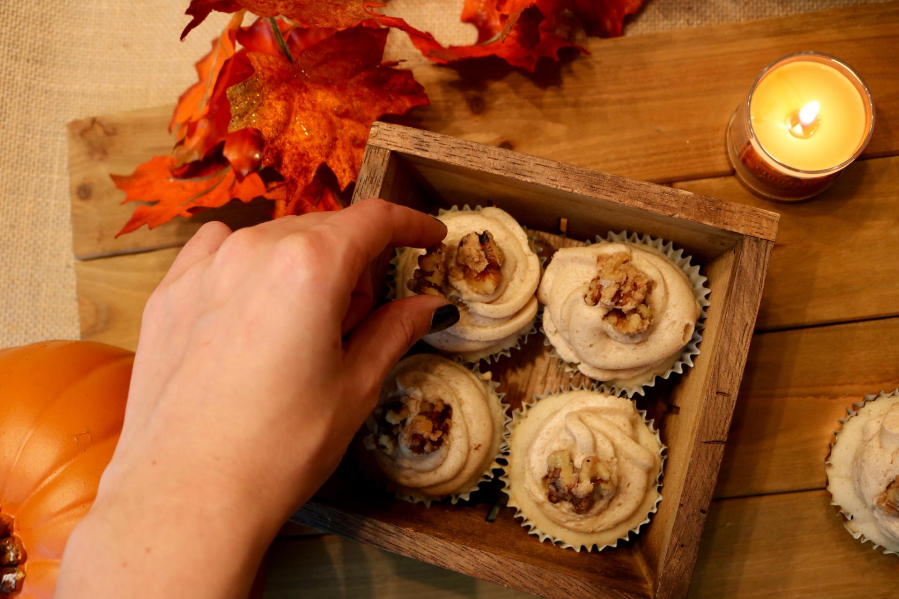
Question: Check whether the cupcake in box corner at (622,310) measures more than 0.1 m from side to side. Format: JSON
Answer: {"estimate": false}

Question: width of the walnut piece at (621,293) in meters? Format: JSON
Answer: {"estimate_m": 0.027}

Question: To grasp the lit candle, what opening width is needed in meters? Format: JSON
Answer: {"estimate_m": 0.068}

